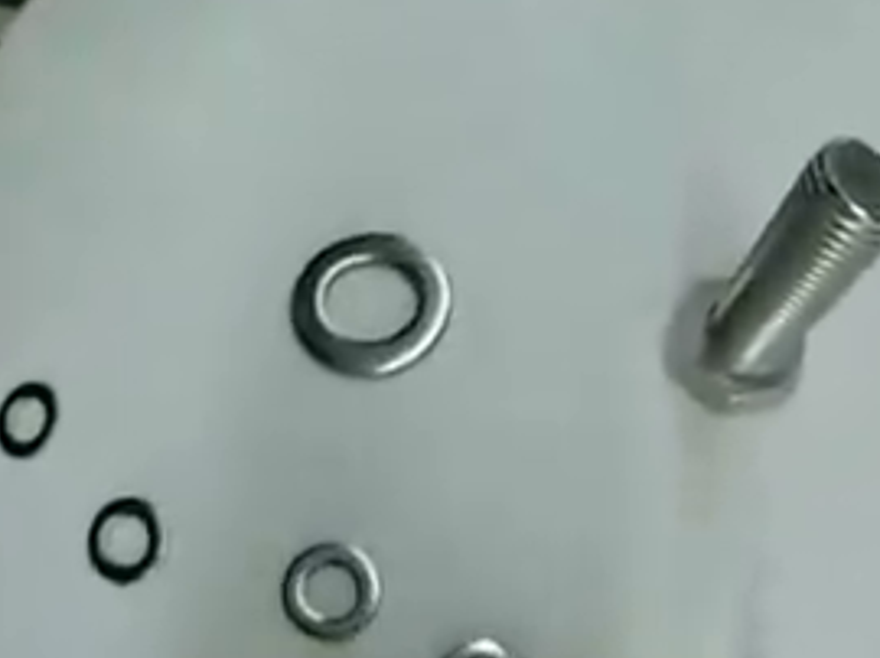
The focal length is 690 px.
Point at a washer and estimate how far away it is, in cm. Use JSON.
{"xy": [353, 356], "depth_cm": 14.7}
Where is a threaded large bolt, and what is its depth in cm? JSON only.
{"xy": [738, 340], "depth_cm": 12.7}
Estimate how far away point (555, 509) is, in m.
0.14
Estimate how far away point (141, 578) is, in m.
0.13
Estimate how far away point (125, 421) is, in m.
0.14
